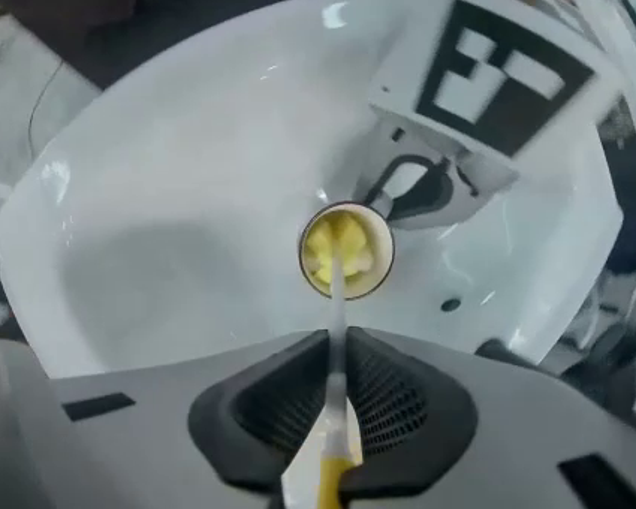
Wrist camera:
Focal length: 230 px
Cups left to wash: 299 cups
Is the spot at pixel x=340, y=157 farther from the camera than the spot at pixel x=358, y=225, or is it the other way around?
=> spot at pixel x=340, y=157
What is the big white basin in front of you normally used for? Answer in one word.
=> Washing
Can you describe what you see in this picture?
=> A gripper with black fingers holds a white and yellow handled tool whose yellow end is inside a cup in a white sink, near a faucet and a black-and-white square marker.
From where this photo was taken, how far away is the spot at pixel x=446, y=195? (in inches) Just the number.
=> 6
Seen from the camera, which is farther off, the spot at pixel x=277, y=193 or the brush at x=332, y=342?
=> spot at pixel x=277, y=193
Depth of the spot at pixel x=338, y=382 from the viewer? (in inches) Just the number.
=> 4
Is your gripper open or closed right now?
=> Closed around a handle
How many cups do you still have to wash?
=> I still have 299 cups to wash.
